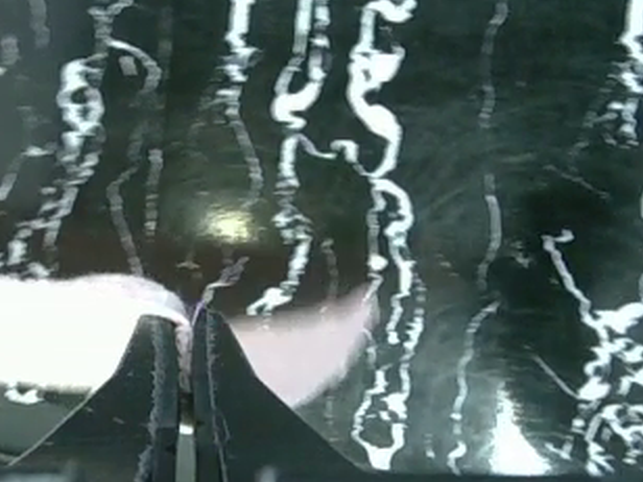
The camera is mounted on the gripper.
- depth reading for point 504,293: 40.2 cm
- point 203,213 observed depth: 43.9 cm
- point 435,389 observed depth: 41.0 cm
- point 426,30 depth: 41.0 cm
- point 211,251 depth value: 43.8 cm
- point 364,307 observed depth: 41.8 cm
